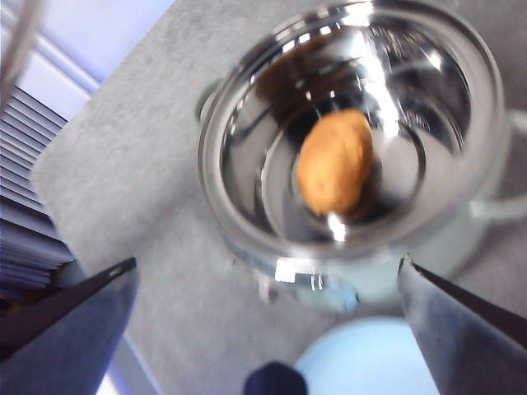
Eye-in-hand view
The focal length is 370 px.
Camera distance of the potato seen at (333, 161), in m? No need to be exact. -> 0.30m
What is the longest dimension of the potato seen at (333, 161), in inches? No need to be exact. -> 4in
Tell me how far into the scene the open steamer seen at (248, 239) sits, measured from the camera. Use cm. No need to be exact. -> 27cm
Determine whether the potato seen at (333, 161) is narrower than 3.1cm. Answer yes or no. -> no
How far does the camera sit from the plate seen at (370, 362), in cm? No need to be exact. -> 32cm
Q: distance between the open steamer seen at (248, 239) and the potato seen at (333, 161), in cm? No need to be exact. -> 10cm
